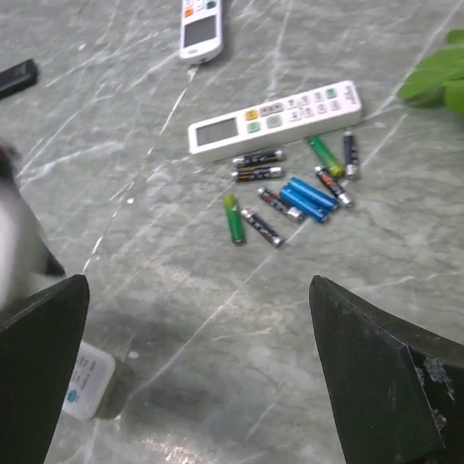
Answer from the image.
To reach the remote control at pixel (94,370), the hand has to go left.
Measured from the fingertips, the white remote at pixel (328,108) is 0.24 m away.
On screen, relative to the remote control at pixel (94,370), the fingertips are higher.
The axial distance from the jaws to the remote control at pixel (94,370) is 0.03 m.
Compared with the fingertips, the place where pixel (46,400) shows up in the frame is lower.
